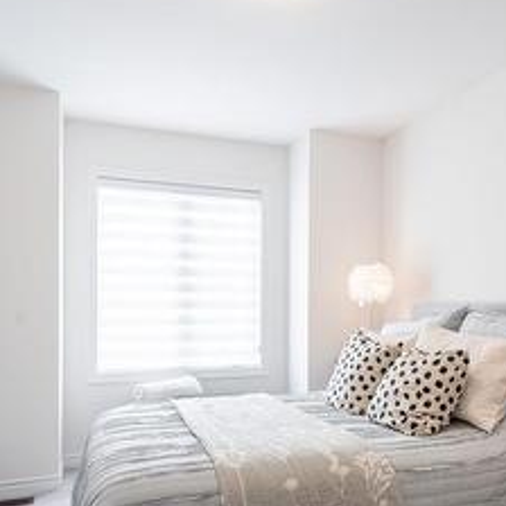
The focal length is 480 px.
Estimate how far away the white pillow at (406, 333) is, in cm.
269.1
